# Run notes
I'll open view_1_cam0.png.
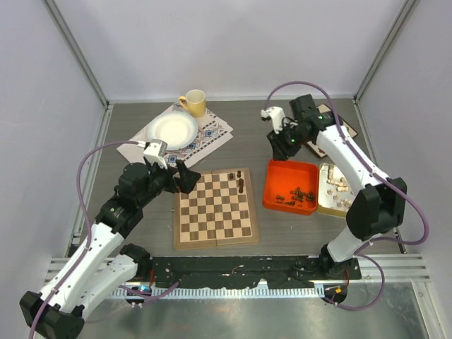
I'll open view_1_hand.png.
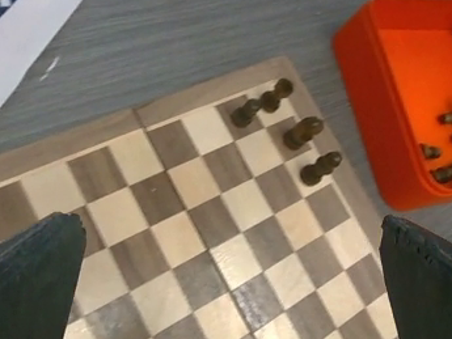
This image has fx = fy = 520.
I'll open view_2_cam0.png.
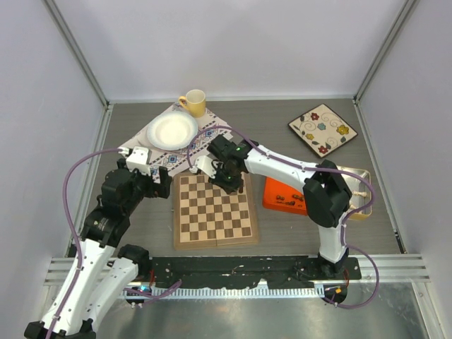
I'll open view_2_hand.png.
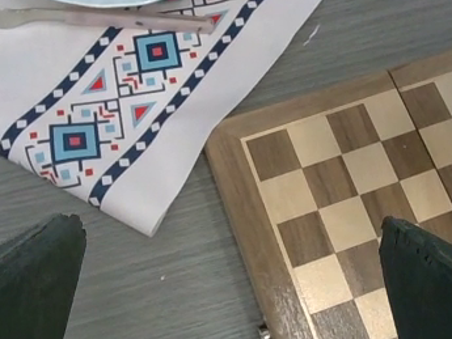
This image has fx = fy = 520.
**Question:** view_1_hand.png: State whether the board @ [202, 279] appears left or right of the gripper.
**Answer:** Left

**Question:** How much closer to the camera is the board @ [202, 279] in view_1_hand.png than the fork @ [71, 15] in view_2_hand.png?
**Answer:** 6.1 cm

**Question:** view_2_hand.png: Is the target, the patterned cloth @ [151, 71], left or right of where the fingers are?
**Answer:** Left

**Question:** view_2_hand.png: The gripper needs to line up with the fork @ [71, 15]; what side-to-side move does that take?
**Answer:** 12.7 cm left

